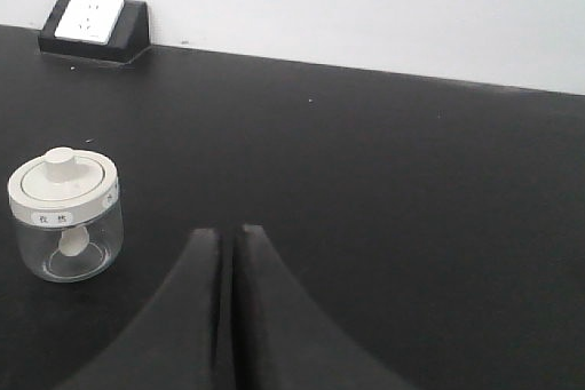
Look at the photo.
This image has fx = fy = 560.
**Question:** From this photo, how wide is the lid?
**Answer:** 8.0 centimetres

**Question:** Tell me the distance from the camera to the lid.
**Answer:** 41.4 centimetres

